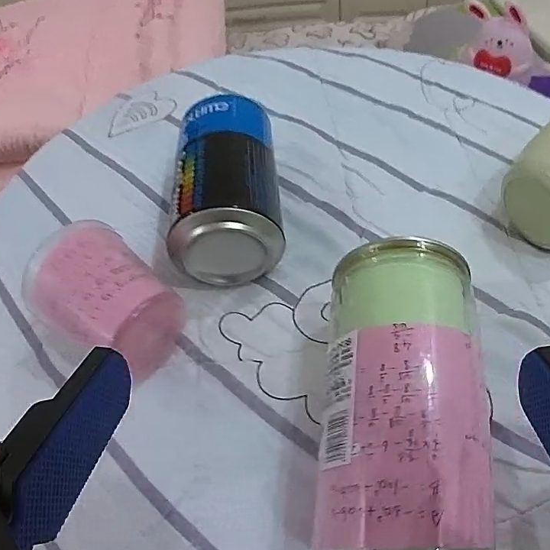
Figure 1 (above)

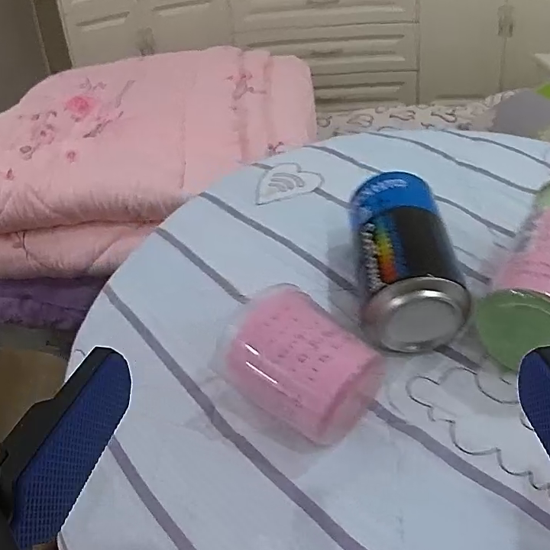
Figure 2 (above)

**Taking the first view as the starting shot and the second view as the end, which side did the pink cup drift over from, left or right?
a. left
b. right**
a

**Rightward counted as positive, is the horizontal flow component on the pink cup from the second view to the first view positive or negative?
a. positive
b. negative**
b

